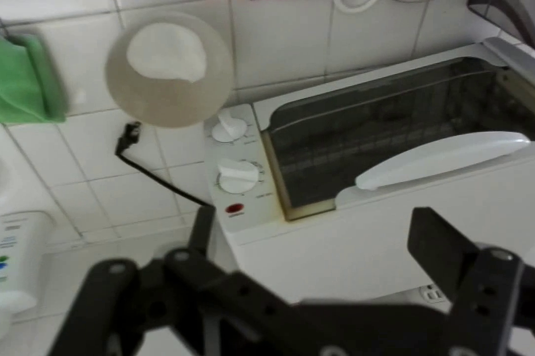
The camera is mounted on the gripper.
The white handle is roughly 2.8 centimetres across.
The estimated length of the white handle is 14.6 centimetres.
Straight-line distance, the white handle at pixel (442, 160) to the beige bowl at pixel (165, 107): 27.9 centimetres.
